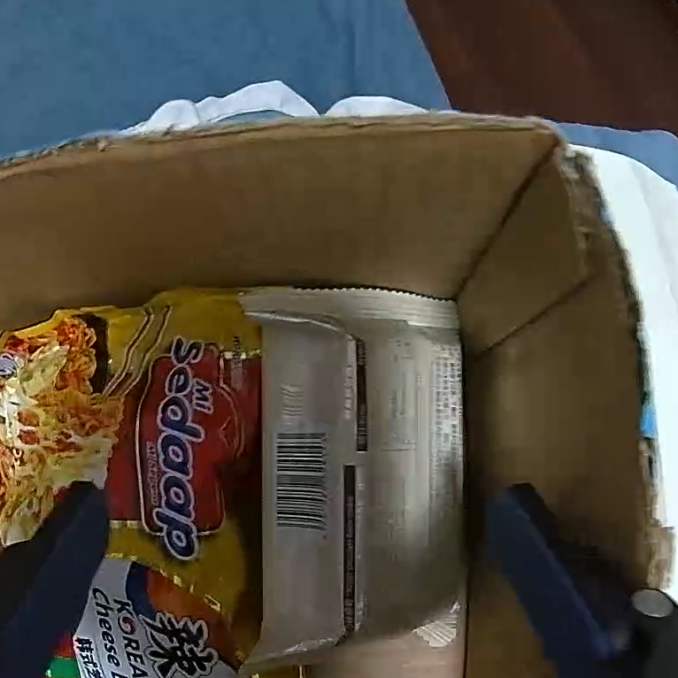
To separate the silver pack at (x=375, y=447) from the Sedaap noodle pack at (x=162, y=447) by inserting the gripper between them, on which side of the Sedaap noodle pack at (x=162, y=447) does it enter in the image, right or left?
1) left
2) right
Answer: 2) right
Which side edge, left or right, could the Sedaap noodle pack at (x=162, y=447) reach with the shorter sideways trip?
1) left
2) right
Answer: 1) left
